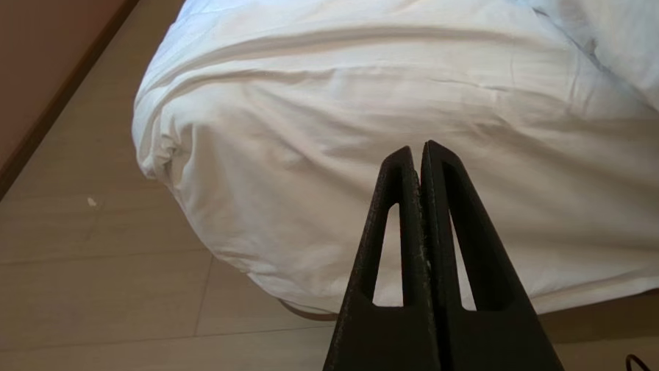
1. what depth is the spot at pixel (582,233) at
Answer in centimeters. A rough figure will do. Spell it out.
forty-seven centimetres
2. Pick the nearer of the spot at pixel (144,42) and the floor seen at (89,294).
the floor seen at (89,294)
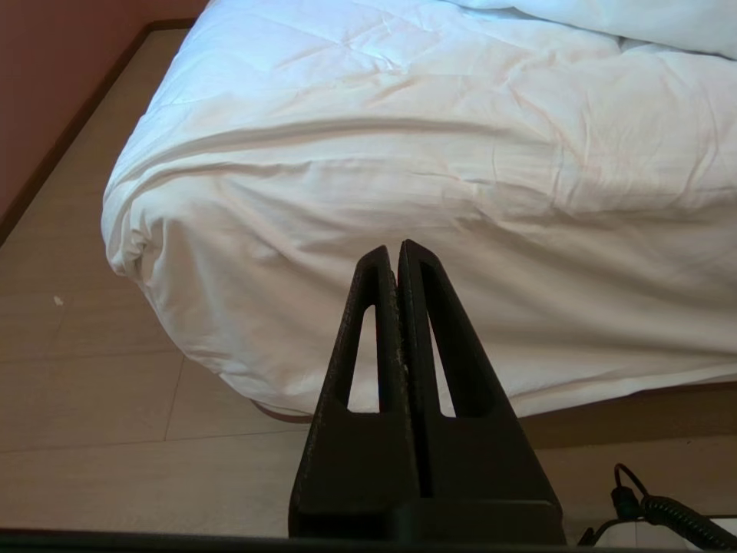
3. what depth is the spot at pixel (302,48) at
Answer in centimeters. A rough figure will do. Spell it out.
fifty-nine centimetres
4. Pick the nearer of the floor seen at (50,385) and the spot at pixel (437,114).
the spot at pixel (437,114)
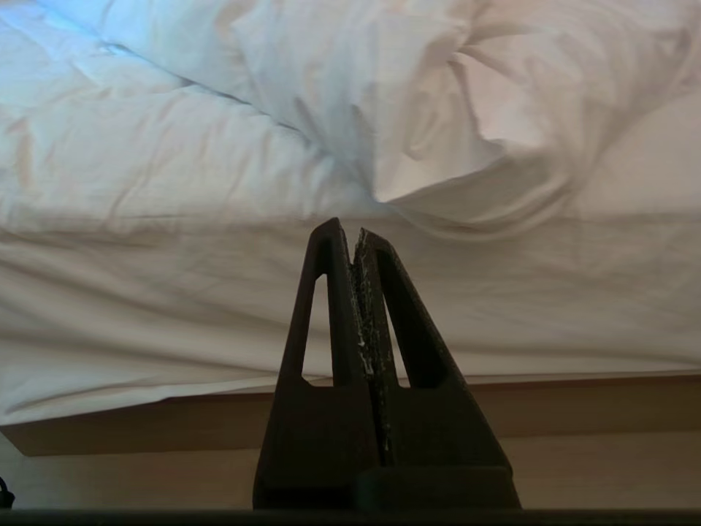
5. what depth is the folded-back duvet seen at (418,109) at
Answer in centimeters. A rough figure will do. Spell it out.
thirty-two centimetres
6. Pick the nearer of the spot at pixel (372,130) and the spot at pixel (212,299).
the spot at pixel (372,130)
